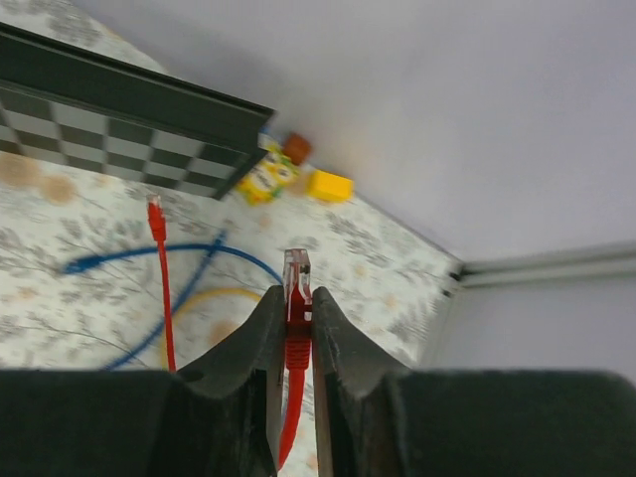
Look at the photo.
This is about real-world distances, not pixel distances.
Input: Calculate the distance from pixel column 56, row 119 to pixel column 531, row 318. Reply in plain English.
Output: Pixel column 531, row 318 lies at a distance from pixel column 56, row 119 of about 543 millimetres.
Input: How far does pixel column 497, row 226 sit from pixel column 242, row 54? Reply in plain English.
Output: Pixel column 497, row 226 lies at a distance from pixel column 242, row 54 of about 348 millimetres.
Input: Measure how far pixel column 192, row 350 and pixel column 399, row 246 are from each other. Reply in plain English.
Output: The 3D distance between pixel column 192, row 350 and pixel column 399, row 246 comes to 299 millimetres.
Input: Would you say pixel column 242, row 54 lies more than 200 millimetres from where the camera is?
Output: yes
